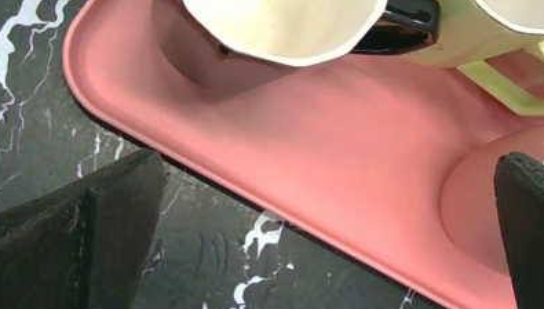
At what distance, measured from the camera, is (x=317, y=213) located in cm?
32.1

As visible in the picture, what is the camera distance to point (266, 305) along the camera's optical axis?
12.40 inches

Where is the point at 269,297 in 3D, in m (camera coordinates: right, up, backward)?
(0.000, -0.072, -0.315)

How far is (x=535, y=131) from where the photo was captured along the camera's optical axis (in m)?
0.269

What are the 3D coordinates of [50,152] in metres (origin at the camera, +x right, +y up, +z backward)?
(-0.101, 0.002, -0.294)

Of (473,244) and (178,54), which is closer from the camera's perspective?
(178,54)

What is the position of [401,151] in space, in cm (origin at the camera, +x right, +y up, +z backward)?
(7.4, 0.2, -33.7)

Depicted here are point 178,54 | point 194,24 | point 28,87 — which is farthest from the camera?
point 28,87

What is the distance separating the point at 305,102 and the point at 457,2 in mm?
112

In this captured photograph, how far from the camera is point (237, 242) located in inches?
12.33

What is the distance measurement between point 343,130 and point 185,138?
0.085m

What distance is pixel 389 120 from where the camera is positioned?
33.6 cm

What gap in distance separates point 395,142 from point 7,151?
195mm

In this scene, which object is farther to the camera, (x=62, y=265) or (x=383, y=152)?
(x=383, y=152)

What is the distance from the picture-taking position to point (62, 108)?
29.7 centimetres

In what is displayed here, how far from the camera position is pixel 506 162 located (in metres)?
0.136

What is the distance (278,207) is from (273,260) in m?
0.027

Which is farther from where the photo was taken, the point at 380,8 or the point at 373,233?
the point at 373,233

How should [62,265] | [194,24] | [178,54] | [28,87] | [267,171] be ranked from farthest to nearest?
[267,171] → [28,87] → [178,54] → [194,24] → [62,265]

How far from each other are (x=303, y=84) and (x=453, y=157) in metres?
0.101

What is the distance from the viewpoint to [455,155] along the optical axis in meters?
0.345

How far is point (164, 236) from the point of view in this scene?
0.304 metres

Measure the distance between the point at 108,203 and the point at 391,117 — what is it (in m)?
0.238
